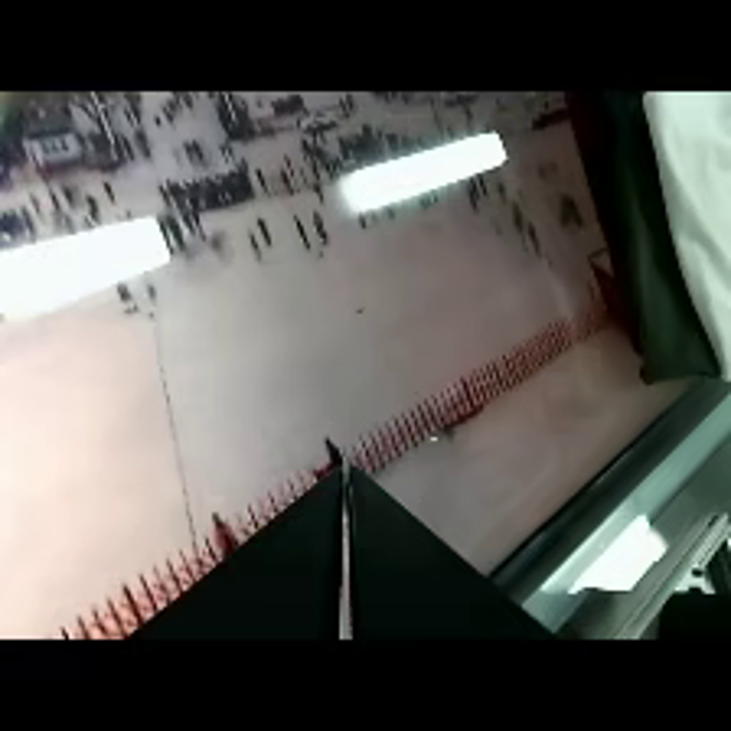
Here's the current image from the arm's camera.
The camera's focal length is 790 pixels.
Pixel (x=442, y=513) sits 62 centimeters from the camera.
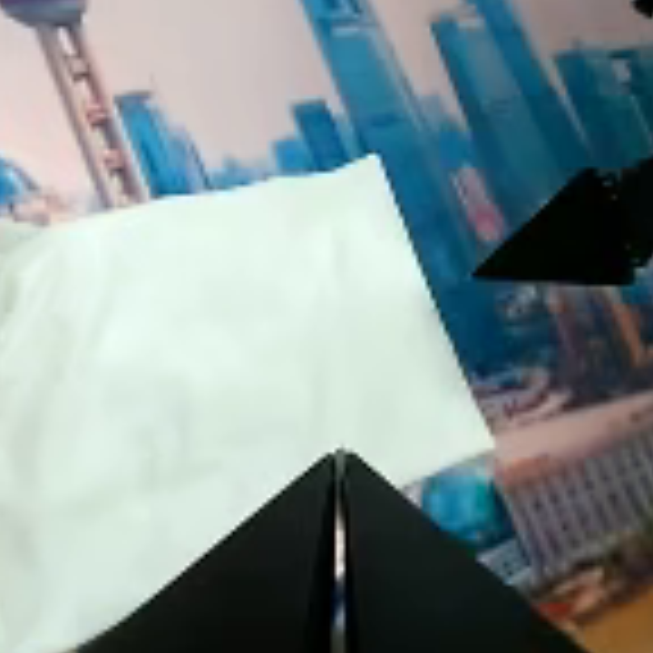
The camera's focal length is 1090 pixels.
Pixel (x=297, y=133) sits 63 centimeters from the camera.
